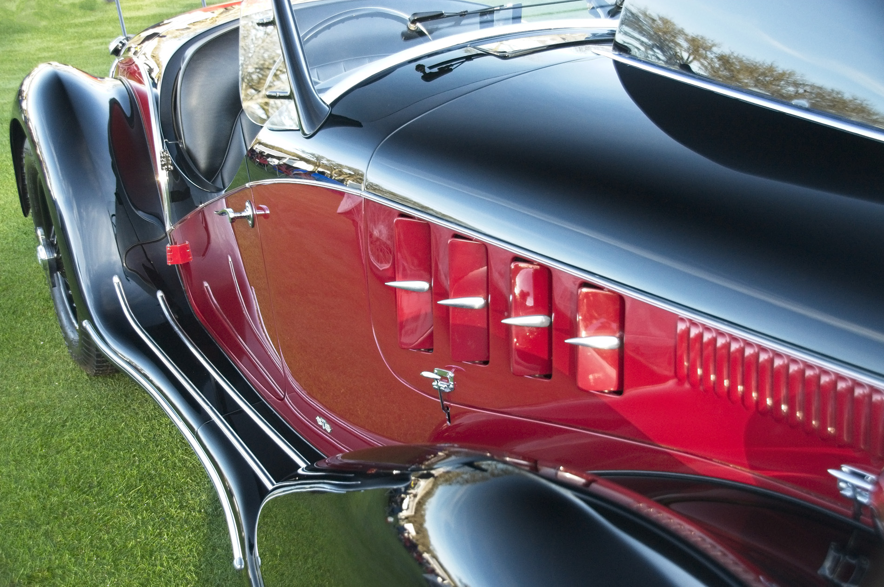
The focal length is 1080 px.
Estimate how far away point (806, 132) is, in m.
1.522
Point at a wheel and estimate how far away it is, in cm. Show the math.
Position in the image: (58, 270)
Edges: (21, 147), (92, 373)
Size in pixels = sqrt((92 - 21)^2 + (373 - 147)^2) = 237 px
Real size: about 65.8 cm
Distance = focal length * real size / size in pixels = 1080 * 65.8 / 237 = 299.8 cm
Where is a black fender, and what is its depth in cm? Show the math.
Position in the image: (84, 180)
Edges: (57, 63), (113, 329)
Size in pixels = sqrt((113 - 57)^2 + (329 - 63)^2) = 272 px
Real size: about 66.1 cm
Distance = focal length * real size / size in pixels = 1080 * 66.1 / 272 = 262.5 cm
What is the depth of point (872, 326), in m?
1.340
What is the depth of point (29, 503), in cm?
246.2
